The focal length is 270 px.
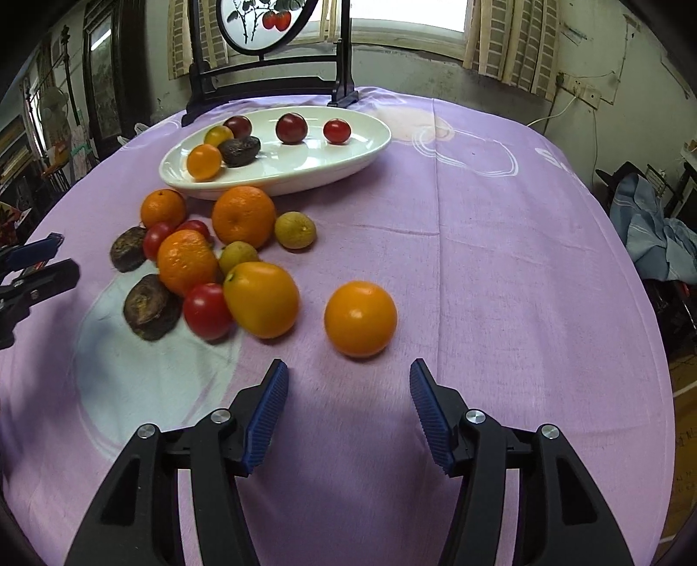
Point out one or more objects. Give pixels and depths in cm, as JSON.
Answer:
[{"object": "white plate", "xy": [304, 173], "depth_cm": 17.3}]

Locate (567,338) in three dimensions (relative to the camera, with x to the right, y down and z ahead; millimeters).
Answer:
(147, 29, 136)

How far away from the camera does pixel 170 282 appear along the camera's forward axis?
0.127m

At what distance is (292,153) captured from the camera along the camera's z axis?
0.857 feet

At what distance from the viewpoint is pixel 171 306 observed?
0.446ft

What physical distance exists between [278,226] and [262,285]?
0.065 metres

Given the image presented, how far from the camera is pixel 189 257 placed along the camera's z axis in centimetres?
13.0

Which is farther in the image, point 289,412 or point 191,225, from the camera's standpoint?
point 191,225

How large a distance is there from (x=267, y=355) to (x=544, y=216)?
11.07 inches

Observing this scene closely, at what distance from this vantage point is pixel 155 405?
0.109m

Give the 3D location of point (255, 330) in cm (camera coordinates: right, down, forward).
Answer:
(-4.5, 1.6, 12.1)

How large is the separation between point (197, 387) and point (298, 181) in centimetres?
15.2

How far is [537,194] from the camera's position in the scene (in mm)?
239

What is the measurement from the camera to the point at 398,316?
0.150 meters

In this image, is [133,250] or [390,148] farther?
[390,148]

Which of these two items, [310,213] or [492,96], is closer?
[310,213]

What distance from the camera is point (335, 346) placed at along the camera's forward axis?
0.127 metres

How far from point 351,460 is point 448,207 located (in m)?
0.204
